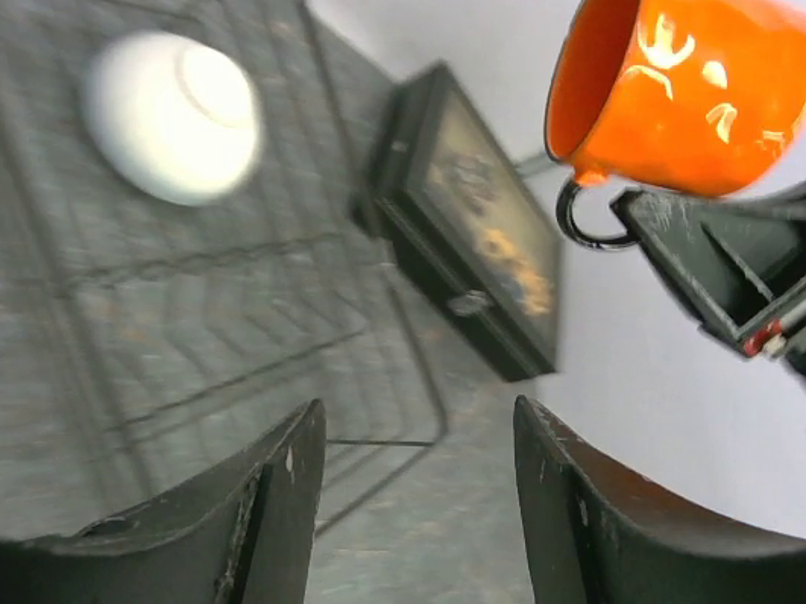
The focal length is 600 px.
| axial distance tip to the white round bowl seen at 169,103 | 268 mm |
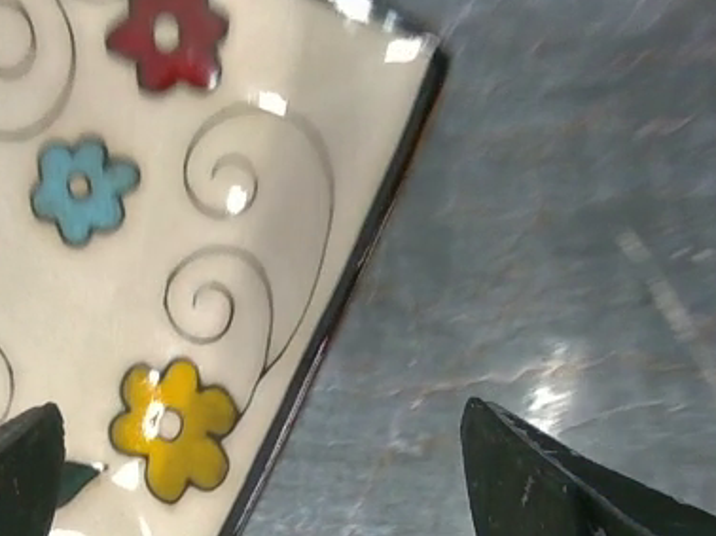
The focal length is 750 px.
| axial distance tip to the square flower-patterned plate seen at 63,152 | 121 mm |
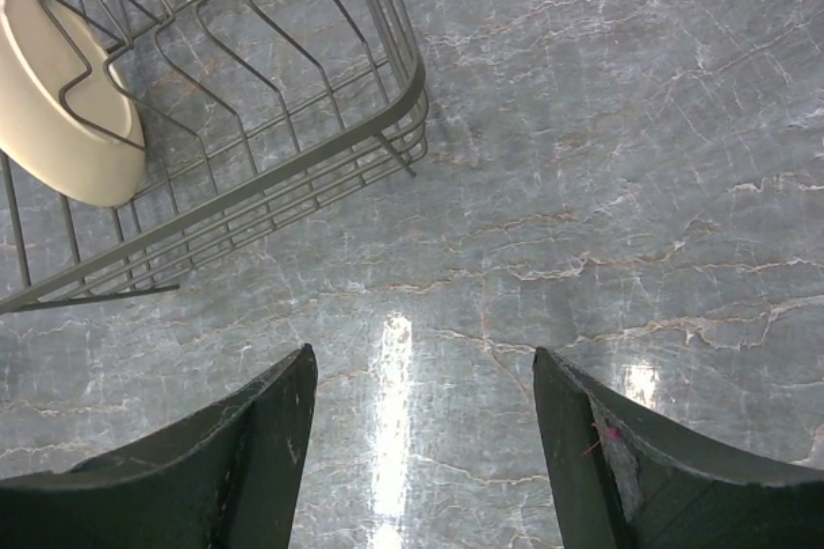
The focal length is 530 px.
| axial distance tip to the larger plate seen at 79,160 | 152 mm |
